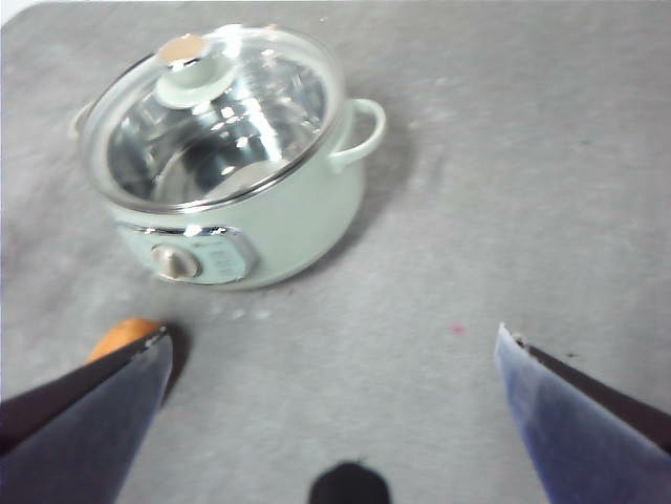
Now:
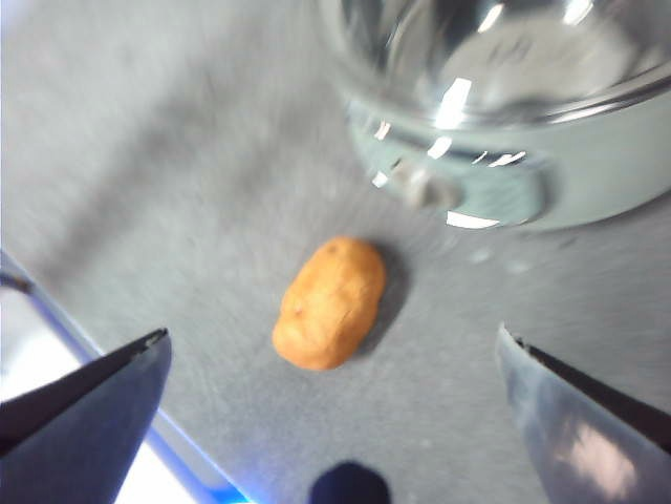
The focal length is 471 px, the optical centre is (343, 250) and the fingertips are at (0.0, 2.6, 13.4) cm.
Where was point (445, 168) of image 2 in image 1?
[181, 243]
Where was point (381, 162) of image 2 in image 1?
[145, 252]
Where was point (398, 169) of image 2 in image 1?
[154, 252]
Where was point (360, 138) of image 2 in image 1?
[127, 237]
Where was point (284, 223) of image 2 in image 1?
[84, 327]
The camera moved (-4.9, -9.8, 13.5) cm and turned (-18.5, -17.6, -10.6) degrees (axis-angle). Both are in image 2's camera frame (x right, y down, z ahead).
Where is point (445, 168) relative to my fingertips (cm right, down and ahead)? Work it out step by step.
Same point in image 1: (181, 243)
Lens distortion: small
Without the rotation = (181, 243) rotated by (18.5, 17.6, 10.6) degrees = (345, 72)
Parallax in x = 345 − 445 = -100 px
Pixels from centre = 345 − 343 = 2 px
Depth = (focal length × move right − pixels from centre × move ahead) / parallax = (471 × (-4.9) − 2 × 13.5) / (-100) = (-2307.9 − 27) / (-100) = -2334.9 / (-100) = 23.3 cm
Right of the camera = (x − centre x) × depth / focal length = (445 − 343) × 23.3 / 471 = 5.0 cm
Down from the camera = (y − centre y) × depth / focal length = (168 − 250) × 23.3 / 471 = -4.1 cm
Offset = (right, down, depth) − fingertips = (5.0, -4.1, 23.3) − (0.0, 2.6, 13.4) = (5.0, -6.7, 9.9) cm
Between the fingers? no
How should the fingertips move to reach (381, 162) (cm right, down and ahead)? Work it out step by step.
Same point in image 1: (145, 252)
Lens distortion: small
Without the rotation = (145, 252) rotated by (18.5, 17.6, 10.6) degrees = (311, 77)
Parallax in y = 77 − 162 = -85 px
Pixels from centre = 77 − 250 = -173 px
Depth = (focal length × move down − pixels from centre × move ahead) / parallax = (471 × (-9.8) − (-173) × 13.5) / (-85) = (-4615.8 − (-2335.5)) / (-85) = -2280.3 / (-85) = 26.8 cm
Right of the camera = (x − centre x) × depth / focal length = (381 − 343) × 26.8 / 471 = 2.2 cm
Down from the camera = (y − centre y) × depth / focal length = (162 − 250) × 26.8 / 471 = -5.0 cm
Offset = (right, down, depth) − fingertips = (2.2, -5.0, 26.8) − (0.0, 2.6, 13.4) = (2.2, -7.6, 13.4) cm
Between the fingers? no
